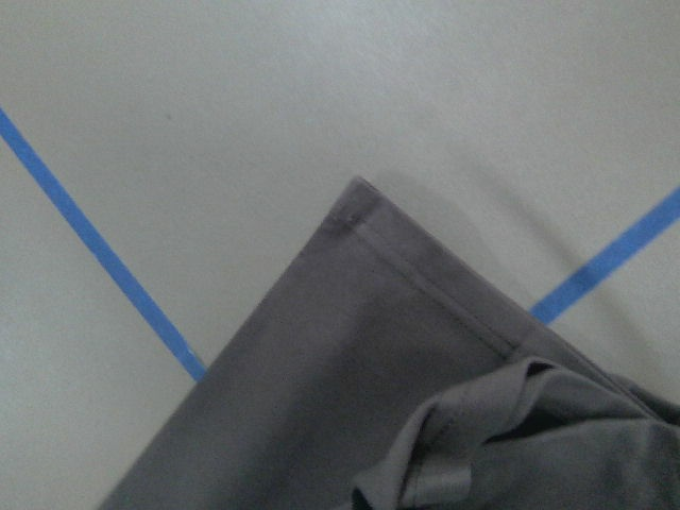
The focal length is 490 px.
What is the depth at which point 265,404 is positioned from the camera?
23.4 cm

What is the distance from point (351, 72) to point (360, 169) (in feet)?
0.151

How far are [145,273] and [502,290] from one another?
17.6cm

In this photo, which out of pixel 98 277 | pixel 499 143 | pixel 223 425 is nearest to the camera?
pixel 499 143

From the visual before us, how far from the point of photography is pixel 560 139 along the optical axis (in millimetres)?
212

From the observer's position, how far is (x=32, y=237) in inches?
10.52

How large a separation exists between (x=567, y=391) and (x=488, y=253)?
64 millimetres

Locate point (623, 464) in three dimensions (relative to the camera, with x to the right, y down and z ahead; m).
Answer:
(0.113, 0.085, 0.196)

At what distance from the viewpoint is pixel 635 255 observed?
0.674ft

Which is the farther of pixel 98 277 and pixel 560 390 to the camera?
pixel 98 277

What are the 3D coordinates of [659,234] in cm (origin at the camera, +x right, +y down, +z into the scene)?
(13.2, -0.8, 20.4)

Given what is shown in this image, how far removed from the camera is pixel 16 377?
0.269 m

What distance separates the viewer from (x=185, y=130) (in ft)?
0.814

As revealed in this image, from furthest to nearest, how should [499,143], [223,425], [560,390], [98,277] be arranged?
[98,277]
[223,425]
[499,143]
[560,390]

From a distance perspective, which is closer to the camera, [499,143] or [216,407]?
[499,143]

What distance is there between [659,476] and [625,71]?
0.547 ft

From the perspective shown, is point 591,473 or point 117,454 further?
point 117,454

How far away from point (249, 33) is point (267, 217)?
91 millimetres

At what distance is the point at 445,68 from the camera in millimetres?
222

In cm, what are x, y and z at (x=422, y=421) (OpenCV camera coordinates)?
(3.3, 6.9, 20.3)

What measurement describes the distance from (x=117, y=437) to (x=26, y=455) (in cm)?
5.9

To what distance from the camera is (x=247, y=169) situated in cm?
24.1

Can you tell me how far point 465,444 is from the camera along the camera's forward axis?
19.6 centimetres
